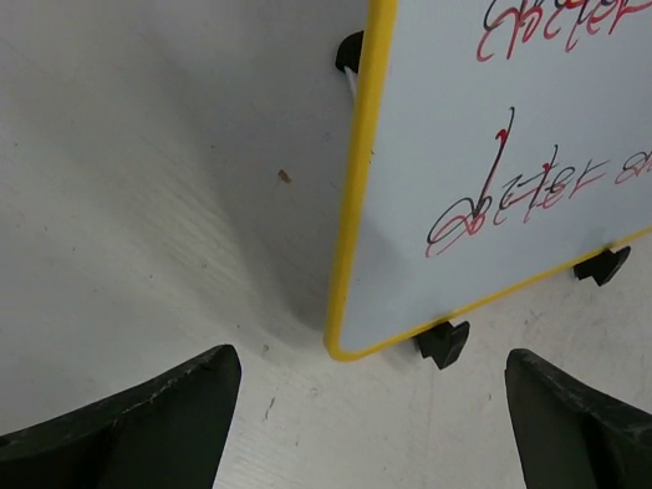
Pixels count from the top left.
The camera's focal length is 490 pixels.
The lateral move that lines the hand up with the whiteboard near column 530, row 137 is 60 millimeters to the right.
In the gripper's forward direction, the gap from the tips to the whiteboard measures 86 millimeters.
